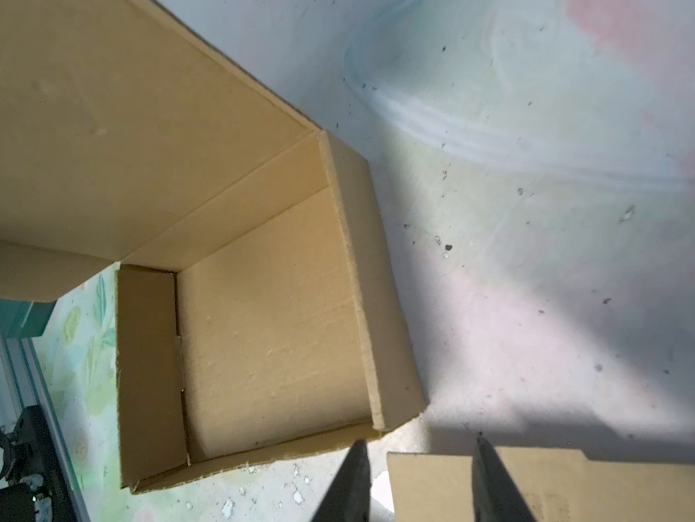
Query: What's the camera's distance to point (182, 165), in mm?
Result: 194 millimeters
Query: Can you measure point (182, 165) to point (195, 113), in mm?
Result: 40 millimeters
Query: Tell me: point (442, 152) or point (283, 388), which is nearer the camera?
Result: point (442, 152)
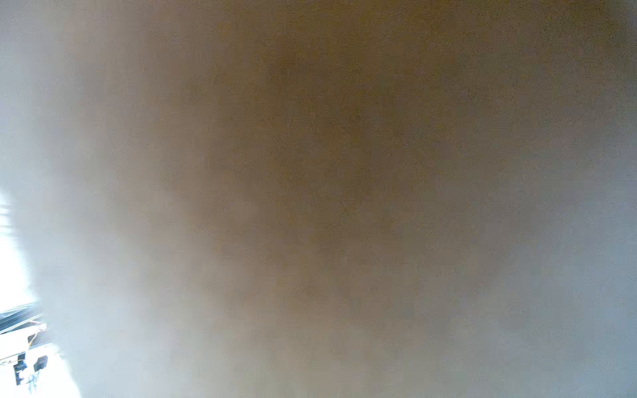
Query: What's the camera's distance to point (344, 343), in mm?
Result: 32 millimeters
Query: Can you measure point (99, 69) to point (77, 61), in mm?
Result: 2 millimeters
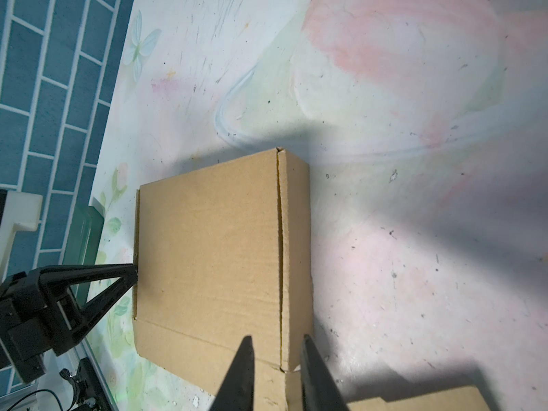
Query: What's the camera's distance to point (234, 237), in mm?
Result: 180 millimeters
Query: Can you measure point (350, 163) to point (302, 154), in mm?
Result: 43 millimeters
